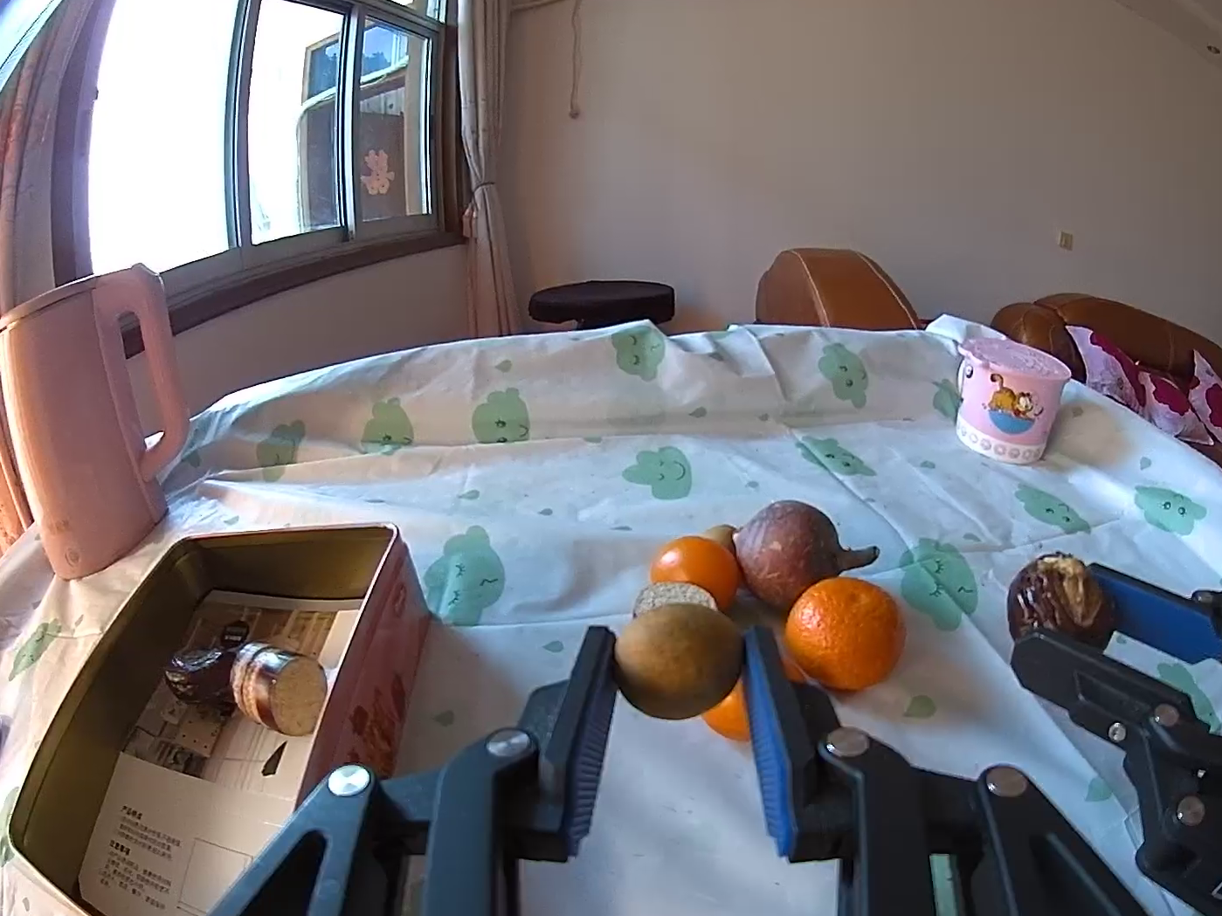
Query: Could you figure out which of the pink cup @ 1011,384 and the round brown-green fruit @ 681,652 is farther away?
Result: pink cup
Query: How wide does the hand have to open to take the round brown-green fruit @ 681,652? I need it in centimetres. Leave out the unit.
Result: 2.6
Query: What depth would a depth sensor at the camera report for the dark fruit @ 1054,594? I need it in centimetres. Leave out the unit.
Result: 11.8
